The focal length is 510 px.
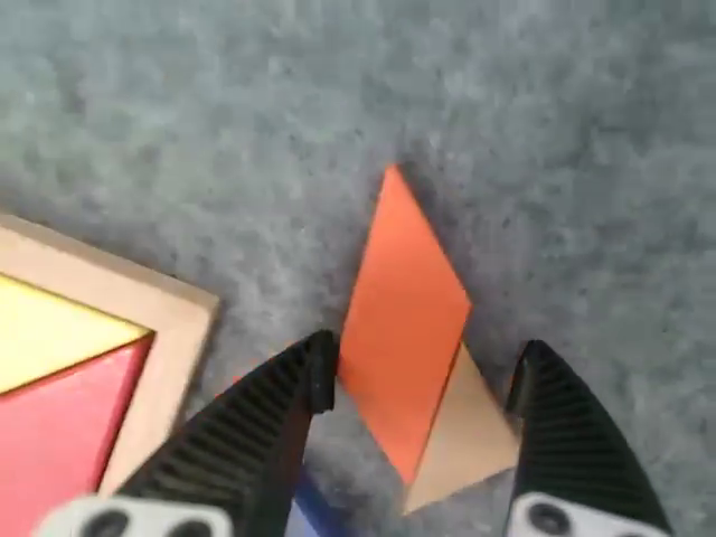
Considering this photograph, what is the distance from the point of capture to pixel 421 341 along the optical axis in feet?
0.360

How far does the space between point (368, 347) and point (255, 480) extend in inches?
1.61

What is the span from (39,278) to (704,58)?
0.481ft

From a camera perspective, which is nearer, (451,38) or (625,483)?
(625,483)

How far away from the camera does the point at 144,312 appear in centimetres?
10.8

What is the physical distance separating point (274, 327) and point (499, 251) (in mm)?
55

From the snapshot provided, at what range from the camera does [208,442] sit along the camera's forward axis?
90 mm

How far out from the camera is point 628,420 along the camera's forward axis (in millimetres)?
126

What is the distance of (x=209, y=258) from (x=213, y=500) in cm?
5.3

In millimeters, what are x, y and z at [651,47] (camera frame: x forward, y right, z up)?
(106, 62, 45)

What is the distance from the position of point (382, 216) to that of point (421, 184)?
0.013 meters

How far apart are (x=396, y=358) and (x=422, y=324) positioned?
1.0 centimetres

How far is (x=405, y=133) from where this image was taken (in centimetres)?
10.9

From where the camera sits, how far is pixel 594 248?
116 mm

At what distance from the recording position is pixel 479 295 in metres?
0.118

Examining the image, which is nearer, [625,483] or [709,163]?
[625,483]

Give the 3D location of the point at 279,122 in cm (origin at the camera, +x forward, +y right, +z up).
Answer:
(10.8, -1.6, 3.0)

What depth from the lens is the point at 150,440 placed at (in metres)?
0.115

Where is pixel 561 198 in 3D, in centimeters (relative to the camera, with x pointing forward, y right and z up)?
(11.3, 4.6, 1.4)

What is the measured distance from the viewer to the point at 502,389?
124 mm
